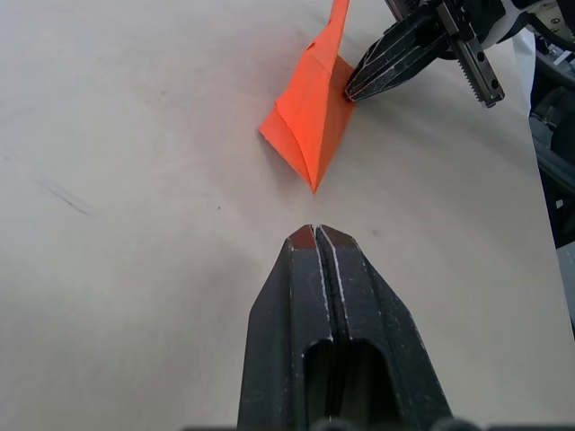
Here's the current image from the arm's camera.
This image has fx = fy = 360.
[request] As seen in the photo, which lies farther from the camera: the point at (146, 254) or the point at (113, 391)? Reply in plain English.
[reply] The point at (146, 254) is further.
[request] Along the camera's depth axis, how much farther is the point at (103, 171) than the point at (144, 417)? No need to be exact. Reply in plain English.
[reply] Looks like 4 centimeters.
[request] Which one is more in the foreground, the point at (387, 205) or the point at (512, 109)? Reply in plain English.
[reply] The point at (387, 205) is nearer.
